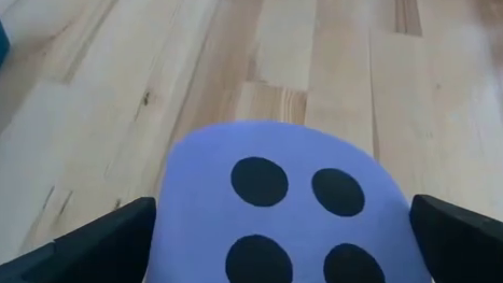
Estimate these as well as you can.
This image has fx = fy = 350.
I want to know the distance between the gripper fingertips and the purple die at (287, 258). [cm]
~2.1cm
